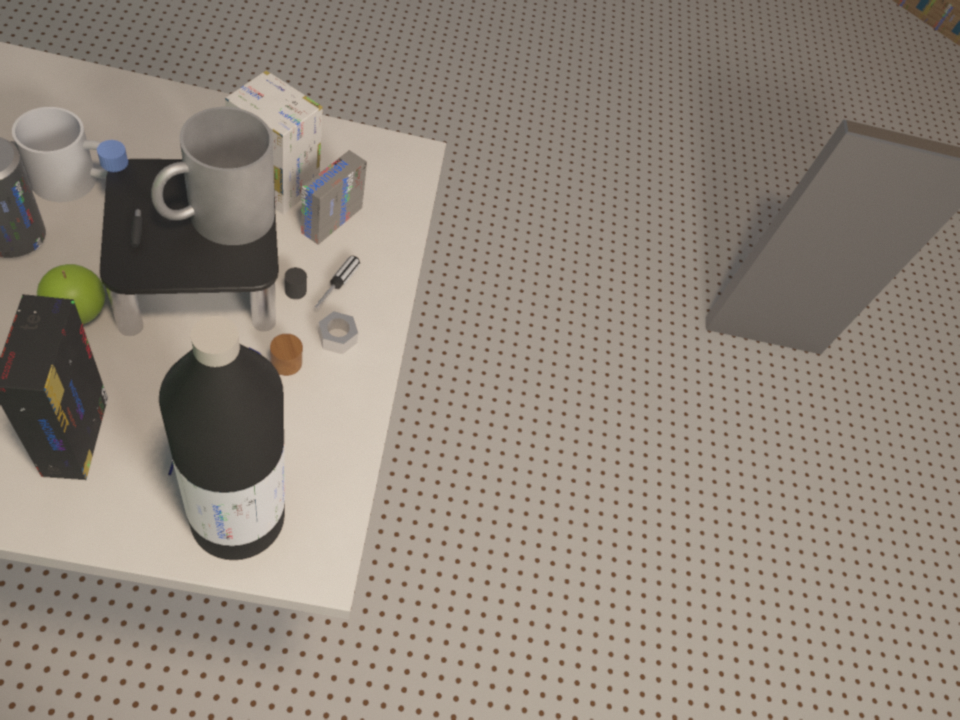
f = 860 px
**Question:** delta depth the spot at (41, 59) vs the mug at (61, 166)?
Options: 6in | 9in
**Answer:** 6in

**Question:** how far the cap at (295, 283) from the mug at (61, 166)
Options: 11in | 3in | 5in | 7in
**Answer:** 11in

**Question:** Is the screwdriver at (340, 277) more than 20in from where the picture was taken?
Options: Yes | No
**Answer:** Yes

